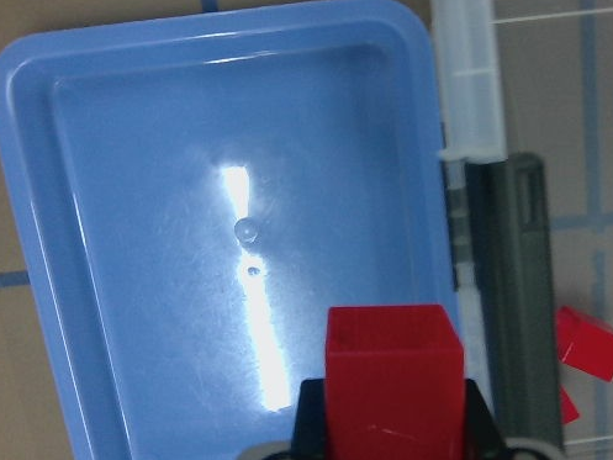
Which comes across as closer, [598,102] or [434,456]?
[434,456]

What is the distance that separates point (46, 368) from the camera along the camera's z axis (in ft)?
1.33

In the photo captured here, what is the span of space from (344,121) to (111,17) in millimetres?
155

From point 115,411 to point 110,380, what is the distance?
0.073 feet

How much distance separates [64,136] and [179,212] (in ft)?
0.27

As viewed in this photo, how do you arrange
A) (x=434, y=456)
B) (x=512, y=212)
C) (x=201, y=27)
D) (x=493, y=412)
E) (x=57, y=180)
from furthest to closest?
(x=57, y=180) > (x=201, y=27) > (x=493, y=412) > (x=512, y=212) > (x=434, y=456)

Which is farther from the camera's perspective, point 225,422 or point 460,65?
point 225,422

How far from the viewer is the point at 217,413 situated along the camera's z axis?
411mm

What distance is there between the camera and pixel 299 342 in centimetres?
39.7

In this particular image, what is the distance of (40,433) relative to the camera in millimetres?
416

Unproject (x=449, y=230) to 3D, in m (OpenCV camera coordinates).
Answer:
(0.061, 0.000, 0.240)

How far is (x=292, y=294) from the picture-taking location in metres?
0.39

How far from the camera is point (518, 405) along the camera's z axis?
221 millimetres

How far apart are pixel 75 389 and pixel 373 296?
19.8cm

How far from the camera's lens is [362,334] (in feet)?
0.48

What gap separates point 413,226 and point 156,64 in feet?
0.63

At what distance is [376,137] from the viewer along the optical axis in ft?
1.19

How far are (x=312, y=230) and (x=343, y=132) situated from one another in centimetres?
6.7

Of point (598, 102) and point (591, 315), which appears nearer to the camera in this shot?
point (598, 102)

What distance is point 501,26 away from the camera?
345mm

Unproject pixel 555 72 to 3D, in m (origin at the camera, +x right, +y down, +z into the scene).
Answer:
(0.159, -0.101, 0.351)

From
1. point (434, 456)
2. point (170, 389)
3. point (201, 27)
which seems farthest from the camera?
point (170, 389)

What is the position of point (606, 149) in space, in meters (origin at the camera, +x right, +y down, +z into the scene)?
(0.198, -0.053, 0.363)
